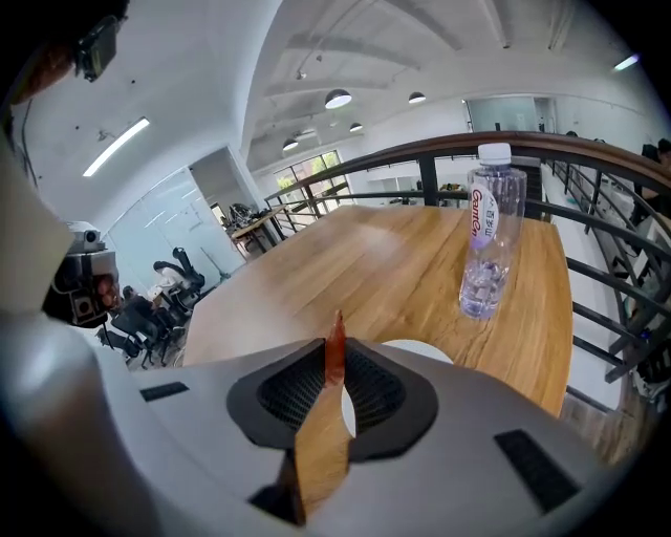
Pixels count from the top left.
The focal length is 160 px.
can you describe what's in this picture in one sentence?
a fisheye view from a gripper shows a clear plastic bottle with a white cap on a wooden table, next to a dark railing in a bright, white-walled indoor space.

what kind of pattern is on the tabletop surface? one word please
woodgrain

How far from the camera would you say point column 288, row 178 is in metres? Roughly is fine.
5.7

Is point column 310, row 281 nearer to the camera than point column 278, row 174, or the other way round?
point column 310, row 281

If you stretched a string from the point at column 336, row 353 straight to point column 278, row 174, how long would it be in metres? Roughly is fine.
6.8

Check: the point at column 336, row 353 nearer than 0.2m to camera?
yes

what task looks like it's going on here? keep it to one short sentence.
a gripper is holding a thin reddish object over a wooden table.

